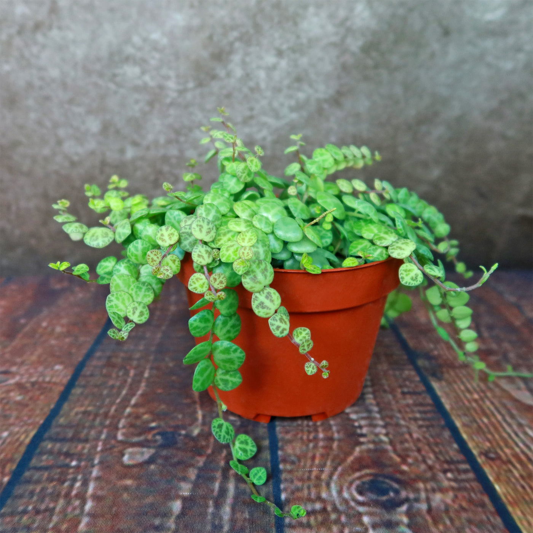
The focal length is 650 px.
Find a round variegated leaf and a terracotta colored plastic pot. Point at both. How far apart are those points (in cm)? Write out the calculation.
Round variegated leaf: pixel (203, 375), depth ≈ 33.0 cm
Terracotta colored plastic pot: pixel (332, 339), depth ≈ 37.6 cm
Gap across the image ≈ 7.2 cm
Depth gap = 37.6 - 33.0 = 4.6 cm
Straight-line distance = sqrt(gap across the image^2 + depth gap^2) = sqrt(7.2^2 + 4.6^2) = 8.5 cm
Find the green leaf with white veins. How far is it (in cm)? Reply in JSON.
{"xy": [227, 355], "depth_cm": 33.4}
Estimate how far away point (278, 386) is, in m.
0.387
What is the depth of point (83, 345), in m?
0.491
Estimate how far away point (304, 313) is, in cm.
36.2
